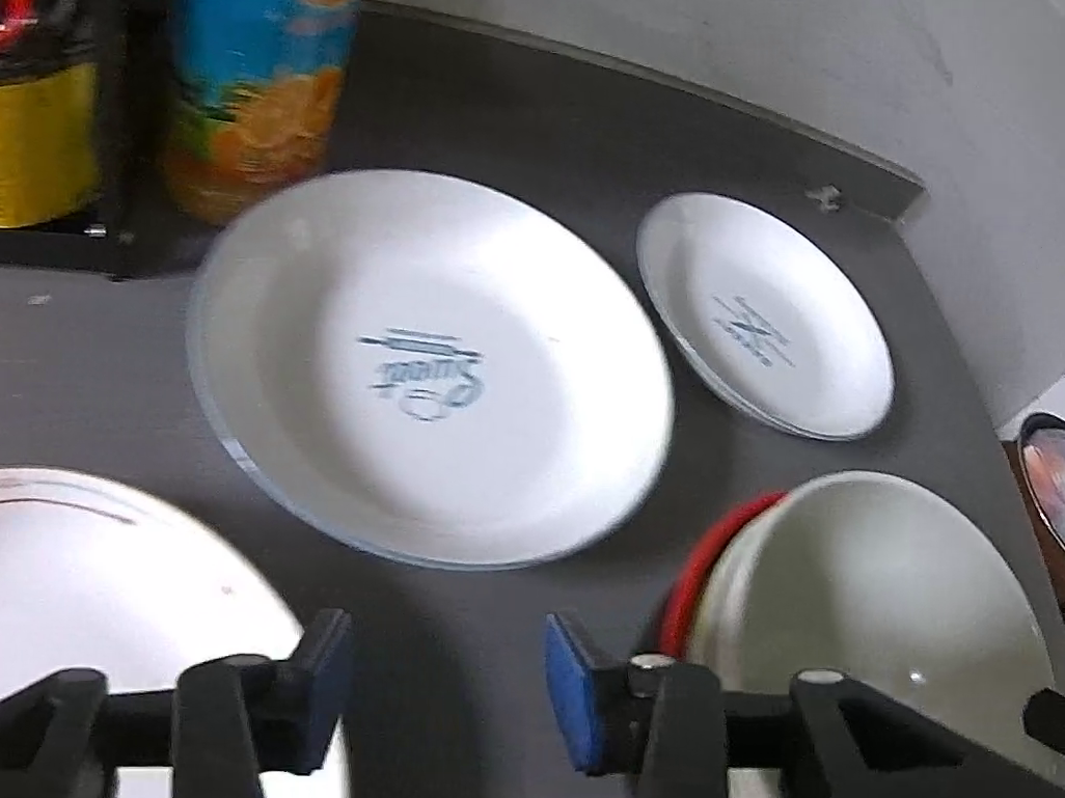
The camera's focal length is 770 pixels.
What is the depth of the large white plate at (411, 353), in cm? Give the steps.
Physical span ~ 20.9 cm
Opposite edges: (196, 292), (665, 448)
Span in pixels = sqrt((665 - 196)**2 + (448 - 292)**2) = 494 px
Depth = focal length * physical span / span in pixels = 770 * 20.9 / 494 = 32.6 cm
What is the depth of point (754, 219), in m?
0.465
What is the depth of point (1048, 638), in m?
0.402
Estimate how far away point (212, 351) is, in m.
0.289
